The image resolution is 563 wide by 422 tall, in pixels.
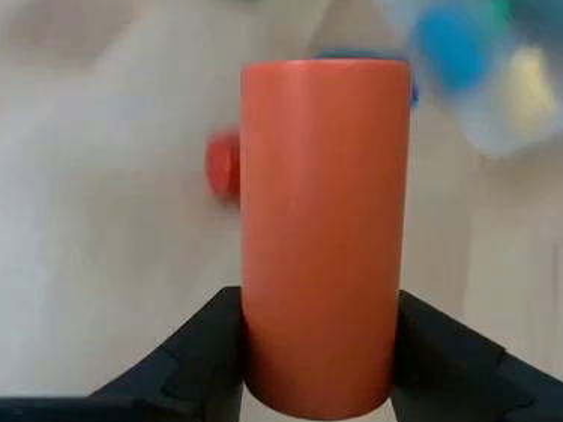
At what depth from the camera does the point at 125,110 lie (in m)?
0.236

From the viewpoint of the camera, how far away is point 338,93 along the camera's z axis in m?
0.073

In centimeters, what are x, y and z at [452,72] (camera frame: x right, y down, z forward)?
(11.7, -9.5, 34.3)

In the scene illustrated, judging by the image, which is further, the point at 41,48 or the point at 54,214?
the point at 41,48

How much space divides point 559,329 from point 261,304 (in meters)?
0.282

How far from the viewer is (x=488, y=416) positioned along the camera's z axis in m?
0.061

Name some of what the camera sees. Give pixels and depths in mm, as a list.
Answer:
- smooth orange cylinder [325, 230]: 76 mm

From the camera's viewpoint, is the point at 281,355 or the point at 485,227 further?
the point at 485,227

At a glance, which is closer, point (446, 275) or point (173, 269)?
point (173, 269)

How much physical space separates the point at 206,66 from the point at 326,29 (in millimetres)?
102

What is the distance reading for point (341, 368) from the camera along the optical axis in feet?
0.265

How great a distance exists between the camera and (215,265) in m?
0.221

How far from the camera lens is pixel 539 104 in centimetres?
30.4

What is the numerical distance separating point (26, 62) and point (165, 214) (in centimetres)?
9.8

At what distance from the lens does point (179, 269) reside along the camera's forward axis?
0.212 m

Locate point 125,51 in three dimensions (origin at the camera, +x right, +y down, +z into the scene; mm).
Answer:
(-82, -83, 251)

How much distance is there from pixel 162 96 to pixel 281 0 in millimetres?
125

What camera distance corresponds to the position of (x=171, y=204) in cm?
22.4
